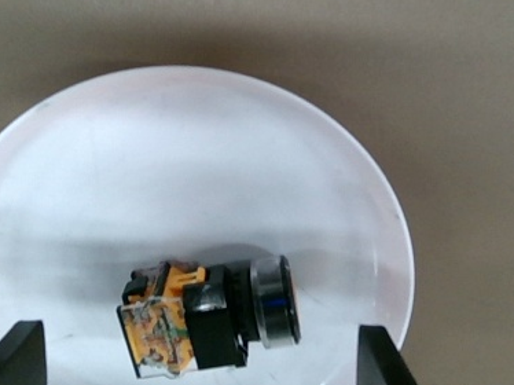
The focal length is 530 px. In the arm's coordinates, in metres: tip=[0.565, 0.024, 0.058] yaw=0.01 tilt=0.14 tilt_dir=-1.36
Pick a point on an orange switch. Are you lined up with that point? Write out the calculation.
Orange switch: at (205, 315)
Going straight down, the gripper lands at: (208, 281)
Offset right in the image ~ -0.001 m
Offset up in the image ~ -0.010 m
Image right, in the arm's axes = (cos(yaw), sin(yaw)) = (cos(0.01), sin(0.01)) = (1.000, 0.010)
Image up, in the arm's axes = (-sin(yaw), cos(yaw)) = (-0.010, 1.000)
Move = offset right * image right + offset up * image up = -0.001 * (1.000, 0.010) + (-0.010) * (-0.010, 1.000) = (-0.001, -0.010) m
Goal = tip + move = (0.565, 0.024) + (-0.001, -0.010) = (0.564, 0.014) m
Length of the move = sqrt((-0.001)**2 + (-0.010)**2) = 0.010 m
Lined up (within 0.02 m)? 0.010 < 0.02, so yes
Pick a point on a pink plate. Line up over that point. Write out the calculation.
Pink plate: at (73, 168)
Going straight down, the gripper lands at: (208, 281)
Offset right in the image ~ -0.051 m
Offset up in the image ~ 0.040 m
Image right, in the arm's axes = (cos(yaw), sin(yaw)) = (cos(0.01), sin(0.01)) = (1.000, 0.010)
Image up, in the arm's axes = (-sin(yaw), cos(yaw)) = (-0.010, 1.000)
Move = offset right * image right + offset up * image up = -0.051 * (1.000, 0.010) + 0.040 * (-0.010, 1.000) = (-0.051, 0.039) m
Goal = tip + move = (0.565, 0.024) + (-0.051, 0.039) = (0.514, 0.063) m
Length of the move = sqrt((-0.051)**2 + 0.039**2) = 0.064 m
Already lined up (within 0.02 m)? 0.064 >= 0.02, so no
